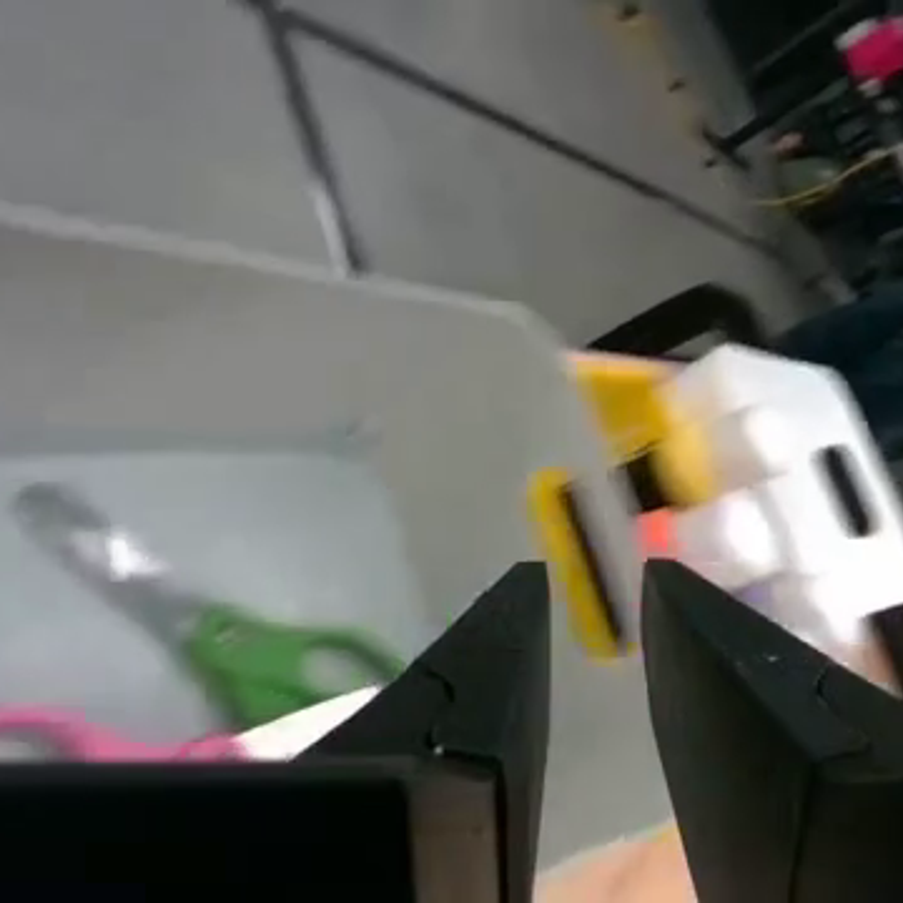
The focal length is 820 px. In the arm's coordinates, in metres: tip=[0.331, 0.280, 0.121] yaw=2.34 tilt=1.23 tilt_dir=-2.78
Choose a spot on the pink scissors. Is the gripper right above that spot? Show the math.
Pink scissors: pixel (56, 728)
Spot straight below the gripper: (144, 804)
Offset right in the picture ≈ -0.024 m
Offset up in the picture ≈ 0.008 m
Picture right, in the arm's axes = (cos(yaw), sin(yaw)) = (cos(2.34), sin(2.34)) = (-0.696, 0.718)
Picture up, in the arm's axes = (-sin(yaw), cos(yaw)) = (-0.718, -0.696)
Move = offset right × picture right + offset up × picture up = -0.024 × (-0.696, 0.718) + 0.008 × (-0.718, -0.696) = (0.011, -0.023) m
Goal = tip + move = (0.331, 0.280) + (0.011, -0.023) = (0.342, 0.257) m
Length of the move = √(0.011² + (-0.023)²) = 0.025 m
Lined up (within 0.02 m)? 0.025 ≥ 0.02, so no
